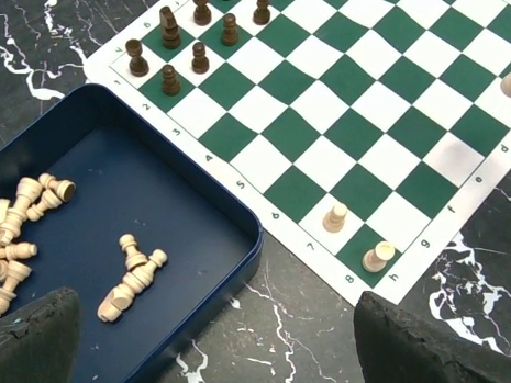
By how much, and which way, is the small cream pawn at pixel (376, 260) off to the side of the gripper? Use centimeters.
11.2 cm to the right
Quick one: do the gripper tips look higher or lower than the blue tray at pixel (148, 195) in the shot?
Lower
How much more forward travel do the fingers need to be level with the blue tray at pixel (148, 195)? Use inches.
7.4 in
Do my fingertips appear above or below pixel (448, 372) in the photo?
Above
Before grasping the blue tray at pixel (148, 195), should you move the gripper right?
No
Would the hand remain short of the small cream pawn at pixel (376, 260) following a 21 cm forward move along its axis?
No
